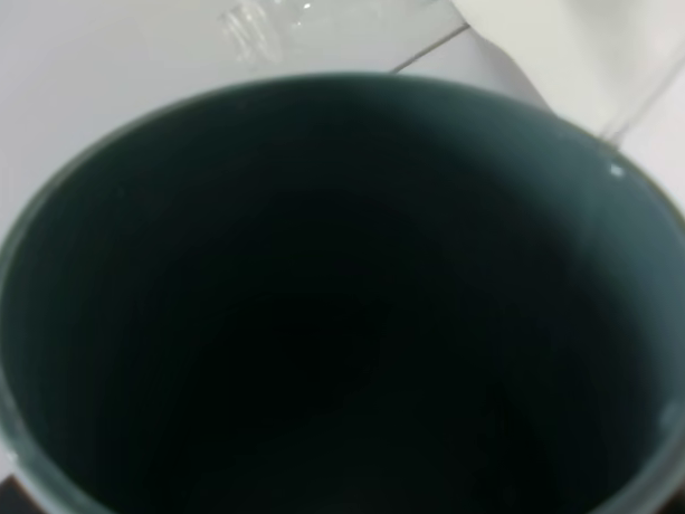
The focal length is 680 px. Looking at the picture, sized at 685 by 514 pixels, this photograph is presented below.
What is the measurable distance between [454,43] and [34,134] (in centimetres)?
31.4

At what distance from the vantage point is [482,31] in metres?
0.492

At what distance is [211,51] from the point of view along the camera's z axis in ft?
1.687

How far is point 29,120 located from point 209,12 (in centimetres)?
15.7

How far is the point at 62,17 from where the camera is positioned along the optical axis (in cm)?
53.9

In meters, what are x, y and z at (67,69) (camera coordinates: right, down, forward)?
(-0.209, -0.142, 0.520)

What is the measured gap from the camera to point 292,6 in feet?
1.669

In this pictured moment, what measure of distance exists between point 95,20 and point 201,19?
0.278 feet

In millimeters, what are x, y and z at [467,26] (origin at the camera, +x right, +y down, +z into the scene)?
(92, -171, 504)

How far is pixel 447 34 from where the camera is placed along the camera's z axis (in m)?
0.500

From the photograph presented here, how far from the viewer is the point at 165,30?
52.6 cm

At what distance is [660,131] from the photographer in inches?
14.58

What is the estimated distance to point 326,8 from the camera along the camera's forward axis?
0.505m

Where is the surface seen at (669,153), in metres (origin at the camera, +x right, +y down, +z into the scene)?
(0.180, -0.057, 0.377)

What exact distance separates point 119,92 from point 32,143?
72 mm

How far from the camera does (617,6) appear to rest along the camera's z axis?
13.42 inches

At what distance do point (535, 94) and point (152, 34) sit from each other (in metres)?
0.291
